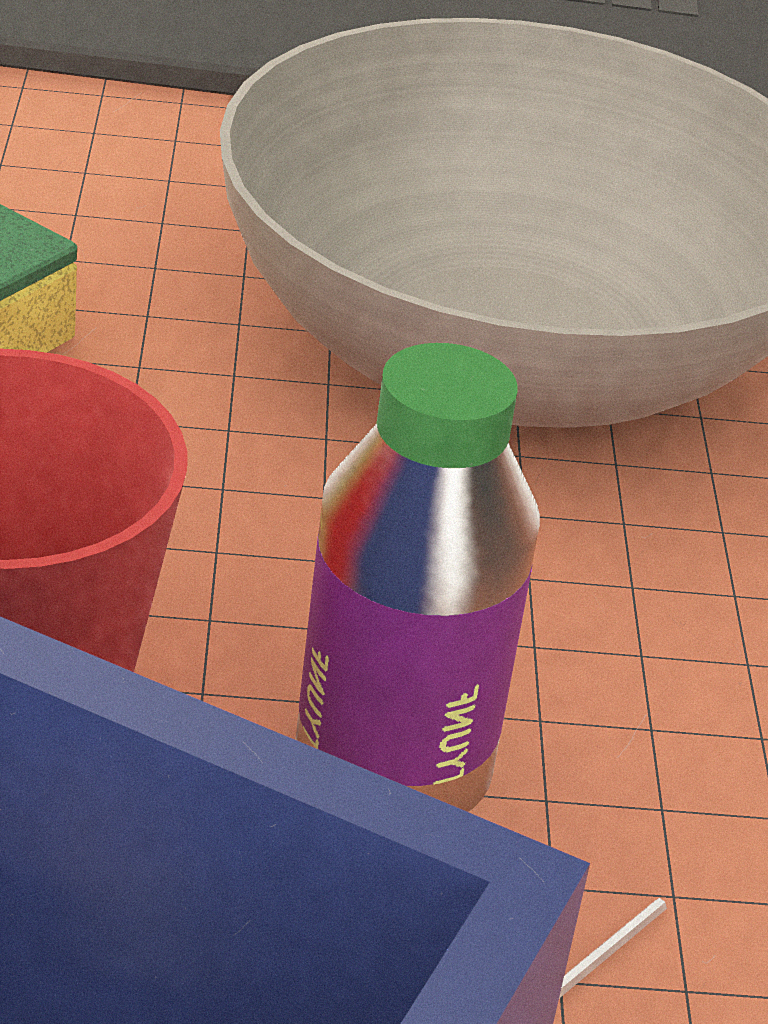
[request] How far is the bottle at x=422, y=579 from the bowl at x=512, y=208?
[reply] Approximately 0.29 metres.
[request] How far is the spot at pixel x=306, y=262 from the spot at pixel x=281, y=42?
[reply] Approximately 0.25 metres.
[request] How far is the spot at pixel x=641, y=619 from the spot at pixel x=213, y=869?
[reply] Approximately 0.24 metres.
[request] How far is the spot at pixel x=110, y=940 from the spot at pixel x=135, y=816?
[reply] Approximately 0.04 metres.
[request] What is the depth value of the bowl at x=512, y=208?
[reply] 0.77 metres.
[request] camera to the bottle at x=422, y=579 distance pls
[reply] Its depth is about 0.50 metres.
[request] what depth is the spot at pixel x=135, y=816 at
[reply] Roughly 0.40 metres.
